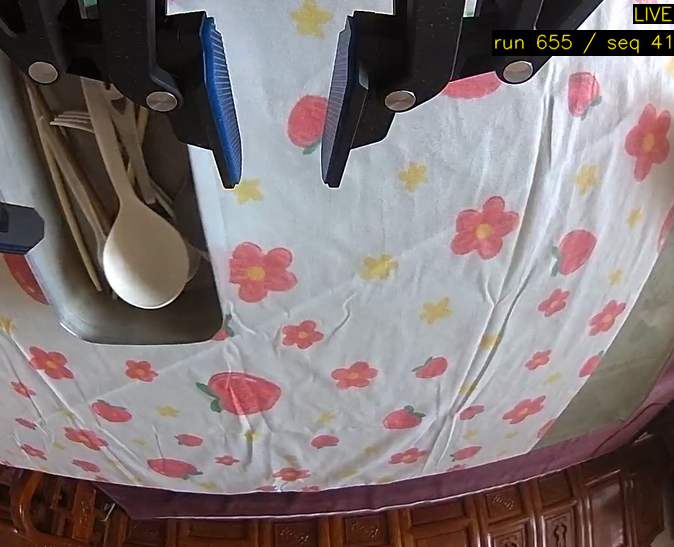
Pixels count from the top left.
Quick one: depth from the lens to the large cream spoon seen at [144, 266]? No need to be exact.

22 centimeters

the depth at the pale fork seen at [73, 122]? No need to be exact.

17 centimeters

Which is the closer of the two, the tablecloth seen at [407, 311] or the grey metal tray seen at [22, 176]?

the grey metal tray

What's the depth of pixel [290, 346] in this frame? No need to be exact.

34 centimeters

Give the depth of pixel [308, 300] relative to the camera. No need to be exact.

30 centimeters

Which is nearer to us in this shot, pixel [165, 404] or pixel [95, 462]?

pixel [165, 404]

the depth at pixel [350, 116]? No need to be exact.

9 centimeters

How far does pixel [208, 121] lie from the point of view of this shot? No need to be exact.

9 centimeters

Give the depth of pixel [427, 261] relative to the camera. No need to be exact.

29 centimeters

